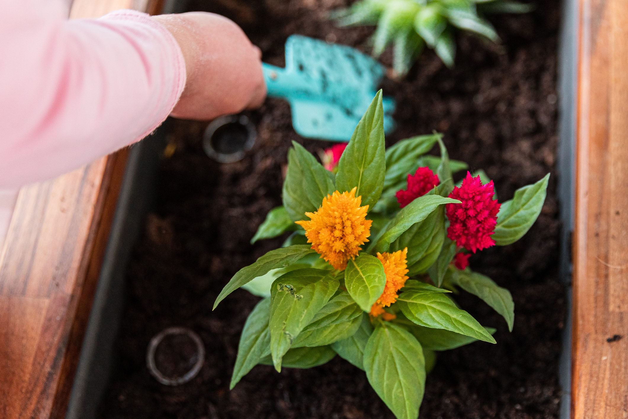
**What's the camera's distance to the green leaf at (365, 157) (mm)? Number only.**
338

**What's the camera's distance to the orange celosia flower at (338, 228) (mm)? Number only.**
315

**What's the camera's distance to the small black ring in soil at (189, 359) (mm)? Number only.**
464

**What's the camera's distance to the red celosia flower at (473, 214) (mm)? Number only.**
323

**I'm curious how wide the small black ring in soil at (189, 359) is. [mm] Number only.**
41

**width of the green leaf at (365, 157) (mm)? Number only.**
23

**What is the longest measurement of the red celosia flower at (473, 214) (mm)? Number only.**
37

